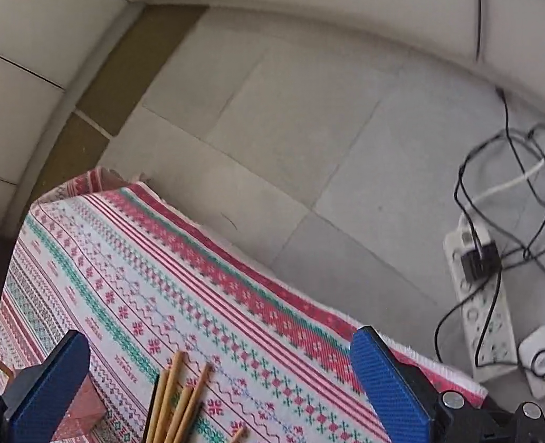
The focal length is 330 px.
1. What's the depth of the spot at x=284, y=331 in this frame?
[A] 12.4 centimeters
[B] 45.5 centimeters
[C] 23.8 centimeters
C
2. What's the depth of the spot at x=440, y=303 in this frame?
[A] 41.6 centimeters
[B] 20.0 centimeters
A
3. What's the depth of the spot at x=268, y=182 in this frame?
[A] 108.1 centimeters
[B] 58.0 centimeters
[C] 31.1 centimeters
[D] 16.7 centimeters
B
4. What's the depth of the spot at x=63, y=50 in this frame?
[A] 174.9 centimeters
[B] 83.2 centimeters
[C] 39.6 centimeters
B
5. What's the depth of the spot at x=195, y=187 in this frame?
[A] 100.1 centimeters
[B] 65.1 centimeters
B
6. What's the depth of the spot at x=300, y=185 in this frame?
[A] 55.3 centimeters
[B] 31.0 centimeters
A
